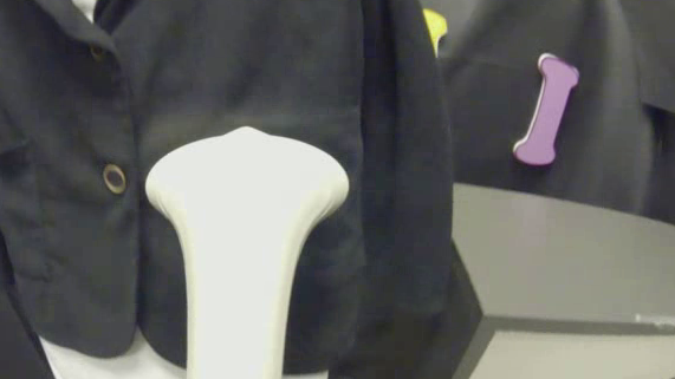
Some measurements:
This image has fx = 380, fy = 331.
1. Camera-to-surface at (31, 131) range? No need to be exact.
~237 mm
2. Is the surface at (341, 308) less than 200 mm away from where the picture was taken?
nope
3. Is the surface at (336, 93) or the surface at (471, 31) the nearer one?
the surface at (336, 93)
4. I need to know: is the surface at (521, 84) nearer the camera than the surface at (162, 72) is?
nope
5. What distance separates the surface at (358, 207) from the camera? No need to be exact.
~281 mm
